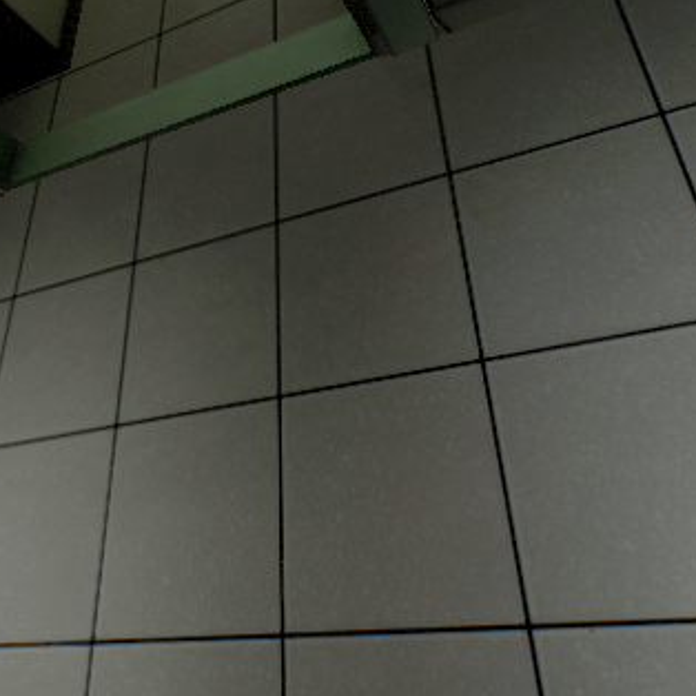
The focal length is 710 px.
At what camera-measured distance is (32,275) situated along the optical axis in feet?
7.59

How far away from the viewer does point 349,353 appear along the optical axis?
1.76 meters

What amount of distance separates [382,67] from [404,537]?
50.2 inches

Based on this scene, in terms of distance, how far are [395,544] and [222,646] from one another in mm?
441

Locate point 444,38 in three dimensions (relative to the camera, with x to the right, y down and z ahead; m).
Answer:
(0.28, -0.90, 1.95)

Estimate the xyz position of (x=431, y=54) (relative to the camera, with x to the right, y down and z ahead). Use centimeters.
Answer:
(24, -85, 195)

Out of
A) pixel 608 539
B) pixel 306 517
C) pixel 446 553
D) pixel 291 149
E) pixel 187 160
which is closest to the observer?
pixel 608 539

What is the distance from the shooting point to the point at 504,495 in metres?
1.53

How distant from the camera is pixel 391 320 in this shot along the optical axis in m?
1.74

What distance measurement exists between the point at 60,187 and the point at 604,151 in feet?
5.92

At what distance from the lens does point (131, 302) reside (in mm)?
2093

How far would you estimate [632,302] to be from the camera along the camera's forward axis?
1.54 metres

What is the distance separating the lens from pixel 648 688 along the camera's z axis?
1.35 m

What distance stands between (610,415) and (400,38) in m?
1.16

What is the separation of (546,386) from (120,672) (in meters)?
1.14

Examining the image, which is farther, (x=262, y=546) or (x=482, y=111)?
(x=482, y=111)

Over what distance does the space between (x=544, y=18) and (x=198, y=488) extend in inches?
59.8

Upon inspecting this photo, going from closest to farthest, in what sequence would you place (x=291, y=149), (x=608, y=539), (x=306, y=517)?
(x=608, y=539) → (x=306, y=517) → (x=291, y=149)

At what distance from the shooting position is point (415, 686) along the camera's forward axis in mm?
1492

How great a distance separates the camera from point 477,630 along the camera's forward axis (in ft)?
4.85

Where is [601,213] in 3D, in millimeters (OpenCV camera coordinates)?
(563, -313, 1617)

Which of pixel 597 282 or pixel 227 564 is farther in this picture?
pixel 227 564
